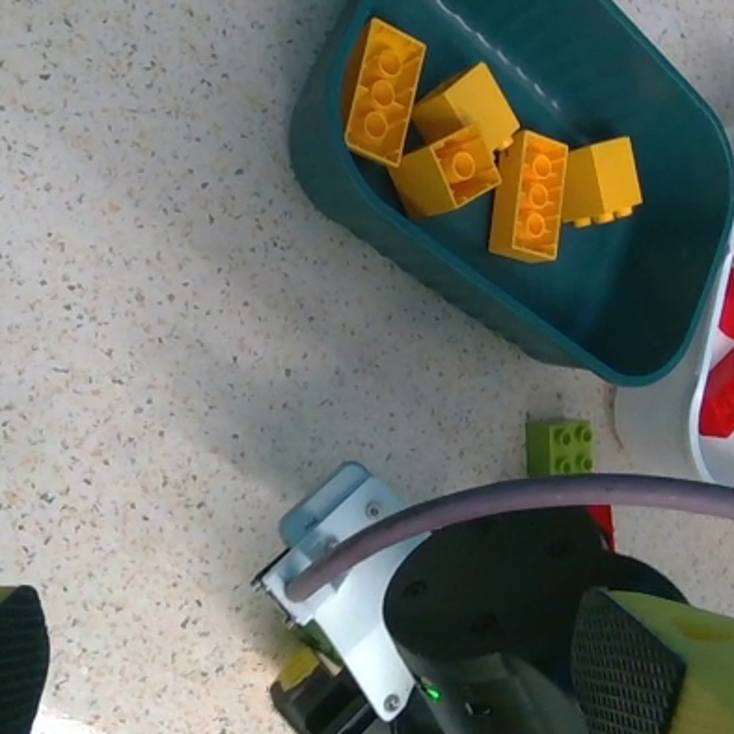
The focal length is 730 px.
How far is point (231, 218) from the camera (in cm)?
33.7
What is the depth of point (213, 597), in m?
0.34
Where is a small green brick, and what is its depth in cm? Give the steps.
Pixel: (557, 444)
Opposite edges: (526, 448), (589, 448)
Size in the image = 589 − 526 = 63 px
Physical size ≈ 3.6 cm
Depth = focal length × physical size / size in the image = 730 × 3.6 / 63 = 41.7 cm
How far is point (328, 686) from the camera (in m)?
0.28
